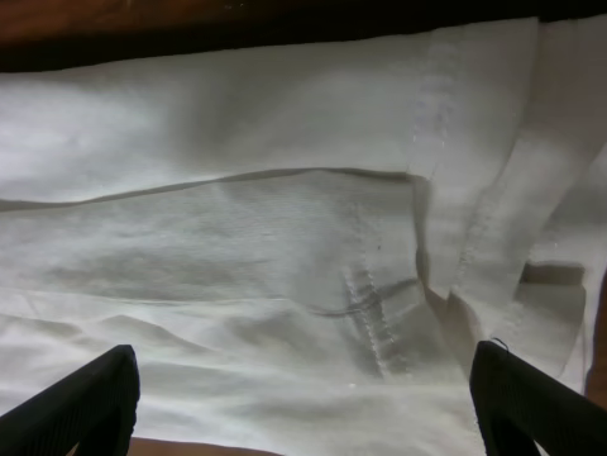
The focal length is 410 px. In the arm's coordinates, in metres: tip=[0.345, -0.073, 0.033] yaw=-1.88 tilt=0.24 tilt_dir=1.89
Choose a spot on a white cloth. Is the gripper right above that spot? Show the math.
White cloth: at (263, 210)
Spot straight below the gripper: (315, 316)
Offset right in the picture ≈ -0.015 m
Offset up in the picture ≈ 0.025 m
Picture right, in the arm's axes = (cos(yaw), sin(yaw)) = (cos(-1.88), sin(-1.88)) = (-0.304, -0.953)
Picture up, in the arm's axes = (-sin(yaw), cos(yaw)) = (0.953, -0.304)
Move = offset right * picture right + offset up * picture up = -0.015 * (-0.304, -0.953) + 0.025 * (0.953, -0.304) = (0.028, 0.007) m
New position = tip + move = (0.345, -0.073) + (0.028, 0.007) = (0.373, -0.066) m
Distance to move = sqrt(0.028^2 + 0.007^2) = 0.029 m
Lined up (within 0.02 m)? 0.029 >= 0.02, so no
